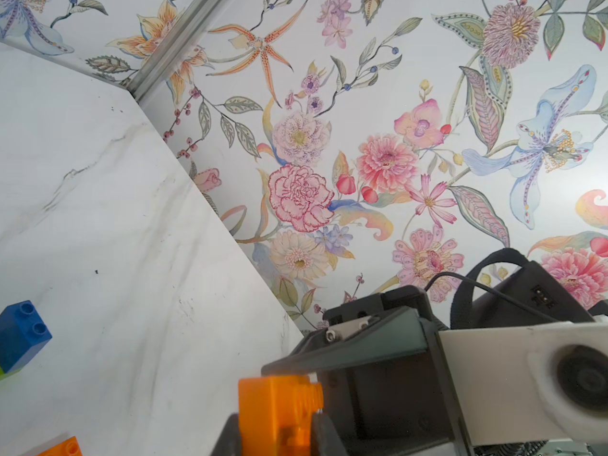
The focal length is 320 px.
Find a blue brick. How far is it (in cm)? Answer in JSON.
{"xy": [16, 336], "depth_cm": 22.1}
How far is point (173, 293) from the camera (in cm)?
43.5
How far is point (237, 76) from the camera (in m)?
0.71
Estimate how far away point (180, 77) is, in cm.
74.5
